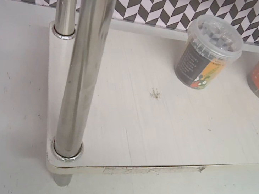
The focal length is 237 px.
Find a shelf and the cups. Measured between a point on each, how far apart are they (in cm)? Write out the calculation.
Shelf: at (152, 117), depth ≈ 28.1 cm
Cups: at (207, 55), depth ≈ 28.0 cm
Difference across the image ≈ 9.4 cm
Depth difference = 28.1 − 28.0 = 0.1 cm
Total distance = √(difference across the image² + depth difference²) = √(9.4² + 0.1²) = 9.4 cm
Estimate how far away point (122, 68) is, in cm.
31.2
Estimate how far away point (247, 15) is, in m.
0.531
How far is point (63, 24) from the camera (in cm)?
29.8
